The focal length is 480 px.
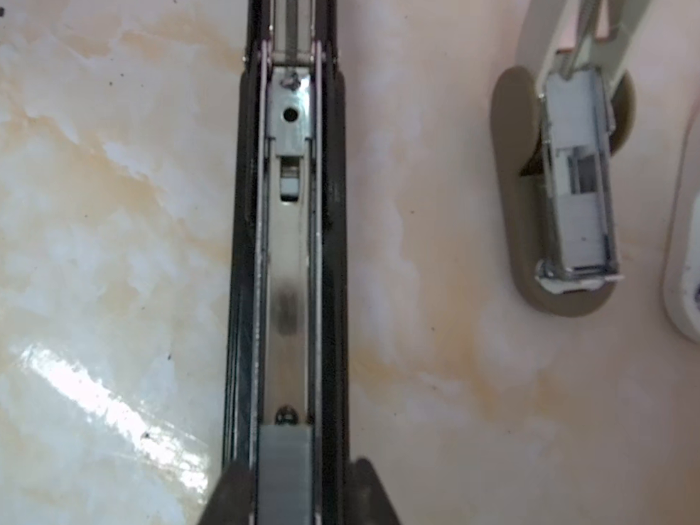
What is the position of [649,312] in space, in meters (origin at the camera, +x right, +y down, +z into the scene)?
(0.087, 0.013, 0.154)

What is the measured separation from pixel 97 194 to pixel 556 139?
0.436 feet

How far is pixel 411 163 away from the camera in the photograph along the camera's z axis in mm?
148

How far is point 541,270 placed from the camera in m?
0.141

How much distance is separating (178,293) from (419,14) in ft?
0.365

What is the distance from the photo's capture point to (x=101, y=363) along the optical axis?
0.138 meters

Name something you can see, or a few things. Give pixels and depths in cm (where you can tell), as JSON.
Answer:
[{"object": "long black metal stapler", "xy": [286, 142]}, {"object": "short grey metal staple strip", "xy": [284, 508], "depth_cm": 10.3}]

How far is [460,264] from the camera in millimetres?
149

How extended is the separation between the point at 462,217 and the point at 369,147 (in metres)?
0.034

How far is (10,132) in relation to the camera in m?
0.136

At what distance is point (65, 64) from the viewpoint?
13.8 centimetres

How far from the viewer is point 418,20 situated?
0.149 meters

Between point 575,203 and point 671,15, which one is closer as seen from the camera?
point 575,203

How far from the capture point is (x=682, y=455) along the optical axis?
154 mm

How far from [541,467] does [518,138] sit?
0.088 m

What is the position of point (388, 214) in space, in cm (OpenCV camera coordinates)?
(1.1, -1.4, 14.7)
